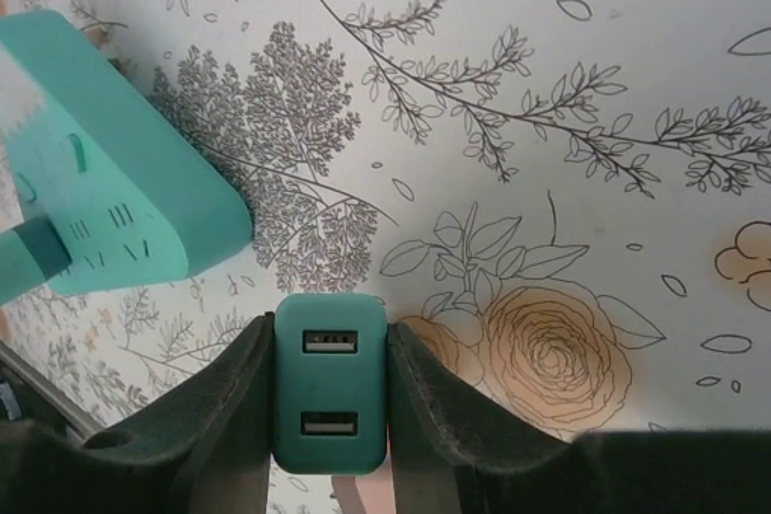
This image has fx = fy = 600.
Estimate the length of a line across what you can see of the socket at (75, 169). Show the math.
True size ≈ 11.7 cm
Endpoints: (45, 11), (98, 291)
Apparent size = √((98 - 45)² + (291 - 11)²) = 285 px
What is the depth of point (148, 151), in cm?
20.7
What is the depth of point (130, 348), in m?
0.327
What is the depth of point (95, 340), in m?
0.361
